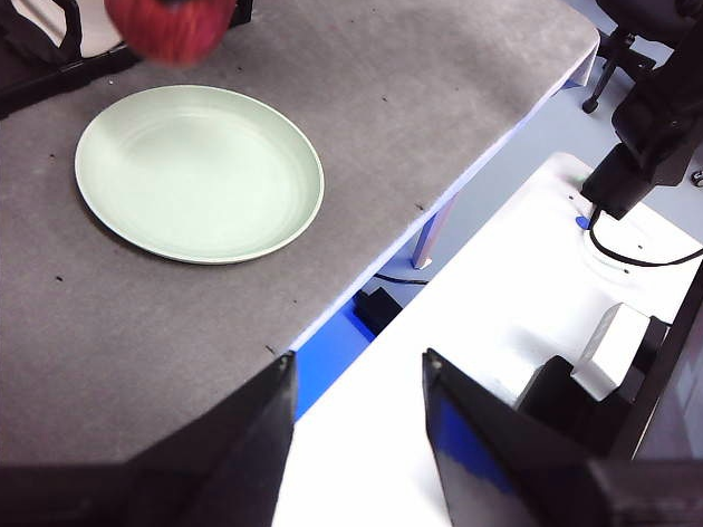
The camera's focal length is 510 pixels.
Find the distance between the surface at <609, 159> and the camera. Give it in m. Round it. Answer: Around 0.54 metres.
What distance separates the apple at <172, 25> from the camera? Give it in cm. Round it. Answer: 33 centimetres or so.
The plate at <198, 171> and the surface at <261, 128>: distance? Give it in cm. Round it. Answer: Somewhere around 8 centimetres.
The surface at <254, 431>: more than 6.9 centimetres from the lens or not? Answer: yes
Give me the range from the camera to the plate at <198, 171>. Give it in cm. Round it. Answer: Its depth is about 45 centimetres.
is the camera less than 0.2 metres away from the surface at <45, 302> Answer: no
